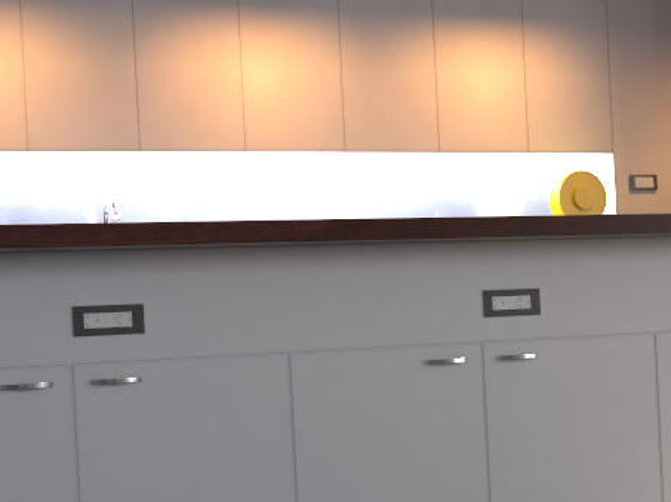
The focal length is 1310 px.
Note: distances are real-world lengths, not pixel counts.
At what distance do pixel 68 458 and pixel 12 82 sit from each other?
9.88ft

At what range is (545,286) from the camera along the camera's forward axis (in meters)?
3.37

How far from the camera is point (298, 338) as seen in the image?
122 inches

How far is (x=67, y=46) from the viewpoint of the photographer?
5643 millimetres

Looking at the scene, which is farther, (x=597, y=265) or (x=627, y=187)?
(x=627, y=187)

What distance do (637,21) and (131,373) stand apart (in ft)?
14.9

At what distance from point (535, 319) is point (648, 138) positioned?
12.0ft

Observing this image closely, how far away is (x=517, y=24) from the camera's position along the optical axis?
256 inches

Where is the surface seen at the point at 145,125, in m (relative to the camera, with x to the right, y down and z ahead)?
(-0.83, -0.55, 5.75)

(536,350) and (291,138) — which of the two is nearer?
(536,350)

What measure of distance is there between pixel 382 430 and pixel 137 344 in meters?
0.65

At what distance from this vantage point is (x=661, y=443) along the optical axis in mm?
3474

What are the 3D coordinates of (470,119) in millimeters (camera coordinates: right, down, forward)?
(642, -626, 6375)

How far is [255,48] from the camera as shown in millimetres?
5976

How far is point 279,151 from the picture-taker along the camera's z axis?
5982 millimetres

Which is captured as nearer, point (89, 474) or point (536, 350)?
point (89, 474)

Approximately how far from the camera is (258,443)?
3042 mm

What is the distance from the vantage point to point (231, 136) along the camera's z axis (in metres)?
5.90

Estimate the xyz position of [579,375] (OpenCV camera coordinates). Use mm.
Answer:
(629, 322, 3392)

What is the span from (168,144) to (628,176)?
2.39 meters

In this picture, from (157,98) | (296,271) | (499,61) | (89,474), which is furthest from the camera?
(499,61)

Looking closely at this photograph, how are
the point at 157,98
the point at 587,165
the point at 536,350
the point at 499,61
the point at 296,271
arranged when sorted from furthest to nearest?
the point at 587,165 → the point at 499,61 → the point at 157,98 → the point at 536,350 → the point at 296,271

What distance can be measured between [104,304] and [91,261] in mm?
100
